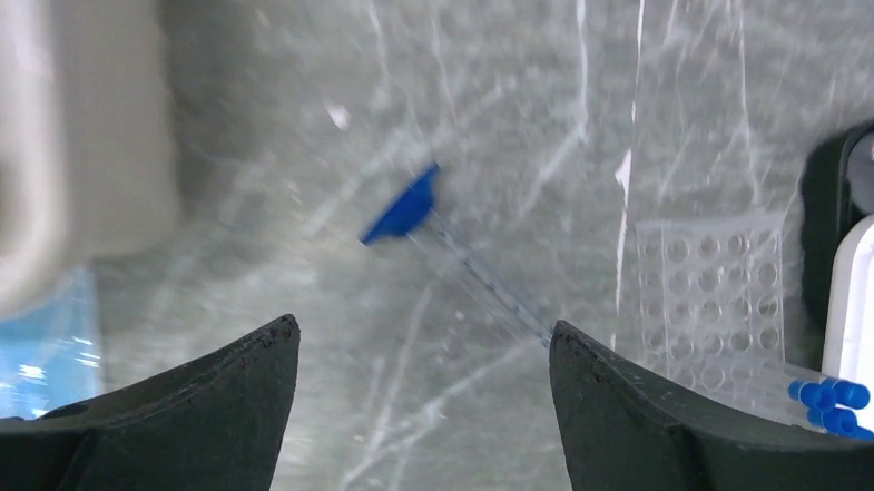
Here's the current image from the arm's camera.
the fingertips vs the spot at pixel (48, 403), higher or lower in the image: higher
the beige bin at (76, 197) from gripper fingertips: 13.2 cm
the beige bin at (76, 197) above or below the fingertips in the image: above
